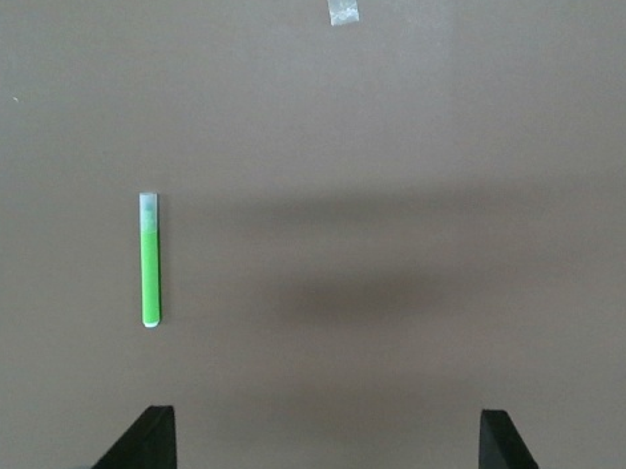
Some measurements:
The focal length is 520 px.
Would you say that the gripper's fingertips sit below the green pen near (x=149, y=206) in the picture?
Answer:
Yes.
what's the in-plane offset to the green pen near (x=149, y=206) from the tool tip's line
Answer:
Left 192 mm / up 51 mm.
